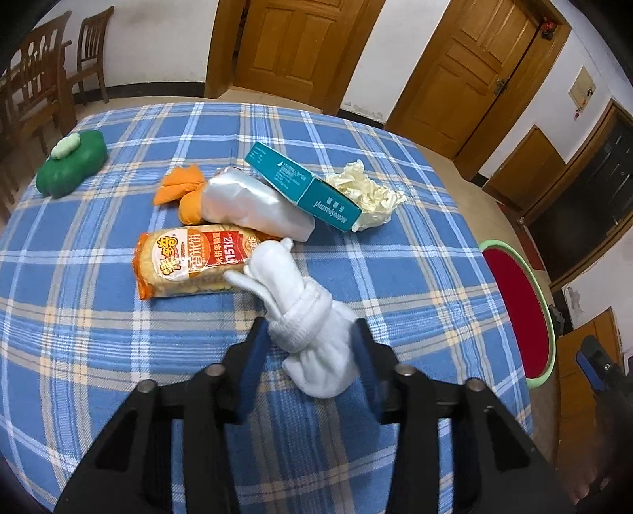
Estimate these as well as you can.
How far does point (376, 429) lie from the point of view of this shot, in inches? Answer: approx. 4.7 inches
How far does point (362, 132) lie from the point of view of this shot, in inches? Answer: approx. 12.8 inches
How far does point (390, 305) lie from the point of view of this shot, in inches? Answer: approx. 6.8 inches
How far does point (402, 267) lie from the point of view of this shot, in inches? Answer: approx. 7.7 inches
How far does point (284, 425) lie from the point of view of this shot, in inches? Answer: approx. 4.4 inches
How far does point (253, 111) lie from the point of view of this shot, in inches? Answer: approx. 11.0 inches
